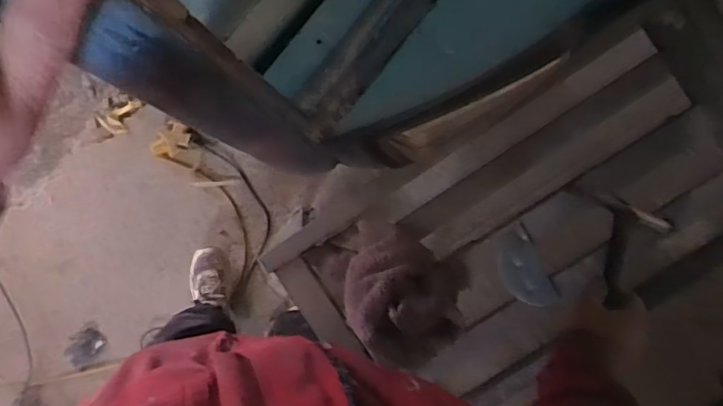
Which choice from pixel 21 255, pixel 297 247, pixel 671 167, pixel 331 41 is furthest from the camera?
pixel 21 255

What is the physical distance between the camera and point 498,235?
2.666ft

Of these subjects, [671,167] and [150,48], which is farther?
[671,167]

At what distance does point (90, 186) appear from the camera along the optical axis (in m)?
1.50

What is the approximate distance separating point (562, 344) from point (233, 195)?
1088 millimetres

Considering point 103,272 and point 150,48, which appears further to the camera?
point 103,272

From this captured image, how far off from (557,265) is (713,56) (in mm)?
392

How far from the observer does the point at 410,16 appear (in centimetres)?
44.5

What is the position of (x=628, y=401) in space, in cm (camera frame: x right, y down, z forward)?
(27.6, 20.6, 56.6)

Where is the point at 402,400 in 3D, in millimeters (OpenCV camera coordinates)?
(31, 150, 417)

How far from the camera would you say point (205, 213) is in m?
1.51

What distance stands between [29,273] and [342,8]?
1.44m

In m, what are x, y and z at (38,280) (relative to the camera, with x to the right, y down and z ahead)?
(-0.885, 0.212, 1.500)

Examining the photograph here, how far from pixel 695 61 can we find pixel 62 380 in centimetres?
168.0

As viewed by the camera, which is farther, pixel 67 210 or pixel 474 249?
pixel 67 210

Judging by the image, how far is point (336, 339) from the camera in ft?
2.65

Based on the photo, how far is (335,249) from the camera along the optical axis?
792 millimetres

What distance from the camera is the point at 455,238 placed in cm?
132.4

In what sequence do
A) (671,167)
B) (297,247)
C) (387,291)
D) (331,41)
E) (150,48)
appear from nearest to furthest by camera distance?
(150,48) < (331,41) < (387,291) < (297,247) < (671,167)

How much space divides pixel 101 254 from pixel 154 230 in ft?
0.52

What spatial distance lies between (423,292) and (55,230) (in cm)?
118.9

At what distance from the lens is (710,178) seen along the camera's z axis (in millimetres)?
836

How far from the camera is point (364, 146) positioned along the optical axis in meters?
0.55
